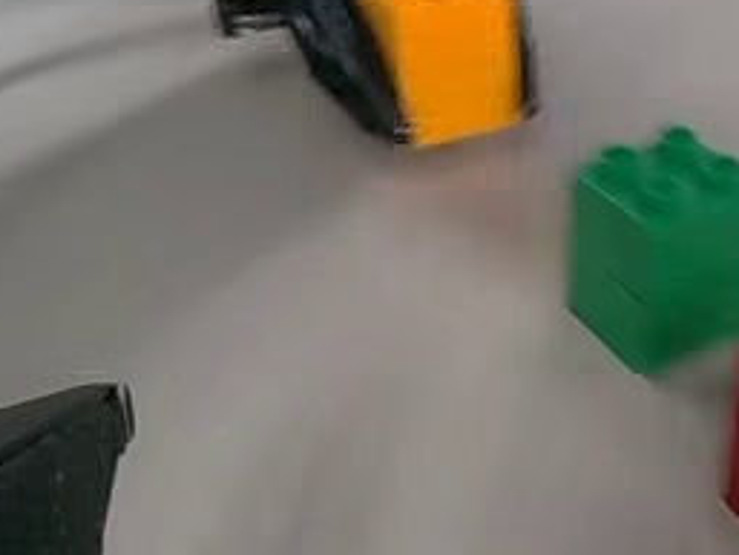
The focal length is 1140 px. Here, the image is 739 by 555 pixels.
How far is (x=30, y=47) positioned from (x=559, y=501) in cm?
29.2

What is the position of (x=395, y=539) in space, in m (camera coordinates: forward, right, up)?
(0.214, 0.005, -0.050)

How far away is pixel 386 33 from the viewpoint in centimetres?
30.6

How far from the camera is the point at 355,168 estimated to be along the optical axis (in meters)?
0.336

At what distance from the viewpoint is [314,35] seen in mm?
333

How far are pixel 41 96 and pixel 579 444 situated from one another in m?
0.241

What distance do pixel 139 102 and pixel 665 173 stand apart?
0.672 ft

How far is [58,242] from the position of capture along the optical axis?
316 mm

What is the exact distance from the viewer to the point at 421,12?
0.296 m

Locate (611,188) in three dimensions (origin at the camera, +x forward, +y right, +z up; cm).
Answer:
(24.0, 5.1, 1.9)

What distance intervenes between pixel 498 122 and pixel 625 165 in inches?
3.26

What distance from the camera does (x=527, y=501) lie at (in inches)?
8.59

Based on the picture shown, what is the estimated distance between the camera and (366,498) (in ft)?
0.734

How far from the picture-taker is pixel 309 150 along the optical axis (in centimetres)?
34.7

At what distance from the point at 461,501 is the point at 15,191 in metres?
0.183

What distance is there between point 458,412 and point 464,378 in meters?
0.012

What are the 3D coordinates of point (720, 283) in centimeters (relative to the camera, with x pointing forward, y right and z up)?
(23.8, 7.5, -0.1)

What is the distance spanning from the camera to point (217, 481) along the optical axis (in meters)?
0.232
